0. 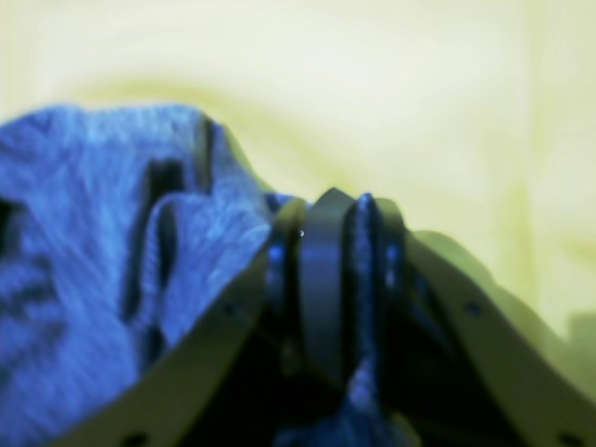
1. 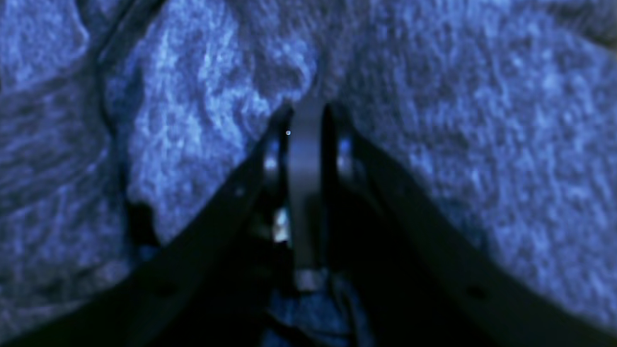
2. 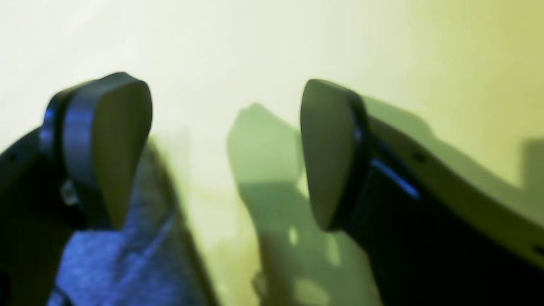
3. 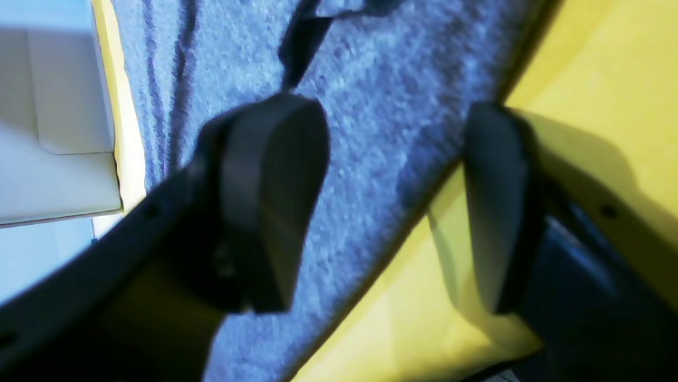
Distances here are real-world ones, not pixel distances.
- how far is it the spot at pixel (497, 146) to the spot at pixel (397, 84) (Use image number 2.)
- Estimated: 0.036 m.
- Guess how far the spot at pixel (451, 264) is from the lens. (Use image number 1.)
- 0.064 m or so.
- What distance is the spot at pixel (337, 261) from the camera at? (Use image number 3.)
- About 0.187 m.
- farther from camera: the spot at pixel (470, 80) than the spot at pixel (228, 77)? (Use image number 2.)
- no
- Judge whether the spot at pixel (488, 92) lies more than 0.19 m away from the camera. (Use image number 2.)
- no
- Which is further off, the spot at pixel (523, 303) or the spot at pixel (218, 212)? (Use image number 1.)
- The spot at pixel (218, 212) is the more distant one.
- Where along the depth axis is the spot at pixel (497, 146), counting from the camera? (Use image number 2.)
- About 0.121 m from the camera.
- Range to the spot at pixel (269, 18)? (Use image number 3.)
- Depth: 0.233 m.
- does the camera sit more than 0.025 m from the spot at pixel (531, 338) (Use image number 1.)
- yes
